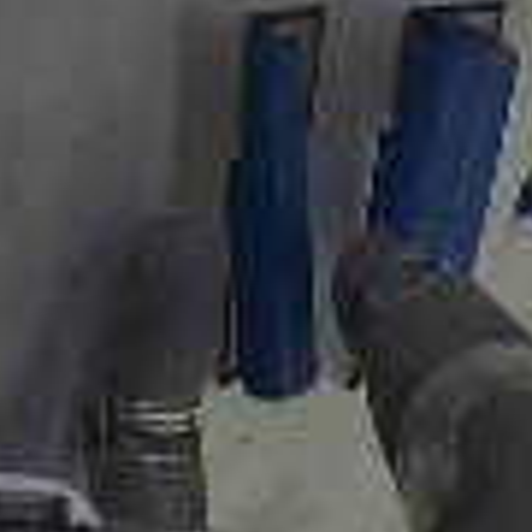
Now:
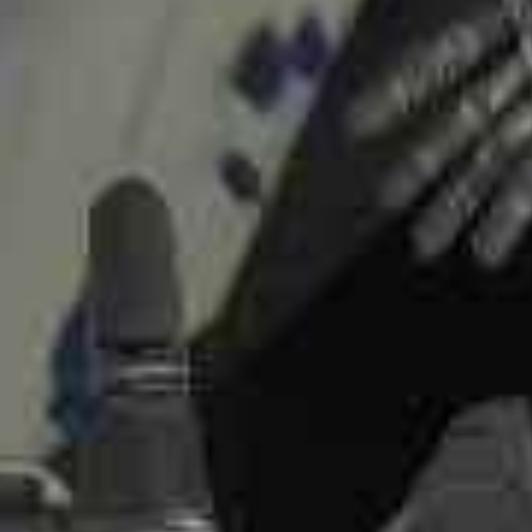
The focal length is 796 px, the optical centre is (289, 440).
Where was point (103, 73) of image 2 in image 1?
[364, 514]
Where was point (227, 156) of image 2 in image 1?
hidden
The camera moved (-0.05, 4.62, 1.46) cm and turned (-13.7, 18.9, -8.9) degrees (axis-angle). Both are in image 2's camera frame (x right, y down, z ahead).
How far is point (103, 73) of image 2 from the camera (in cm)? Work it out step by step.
Match in image 1: (364, 514)
Lens distortion: too large to triangulate
Estimated depth: about 23.3 cm
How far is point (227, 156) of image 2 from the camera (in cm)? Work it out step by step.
Match in image 1: hidden, so can't triangulate
Estimated depth: about 35.4 cm
